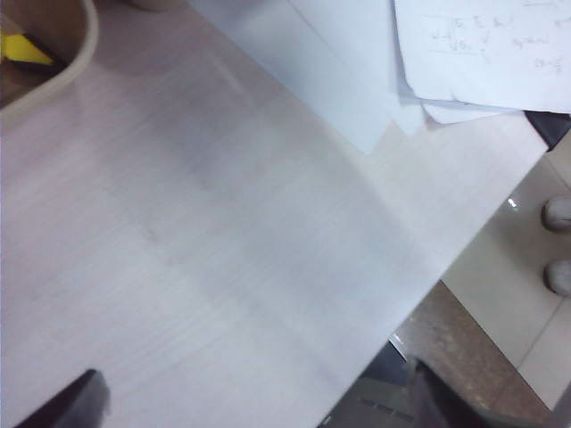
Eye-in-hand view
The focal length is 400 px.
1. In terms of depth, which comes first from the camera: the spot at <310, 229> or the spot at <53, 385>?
the spot at <53, 385>
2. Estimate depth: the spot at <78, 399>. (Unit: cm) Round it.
around 8 centimetres
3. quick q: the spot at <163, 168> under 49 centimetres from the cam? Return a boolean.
true
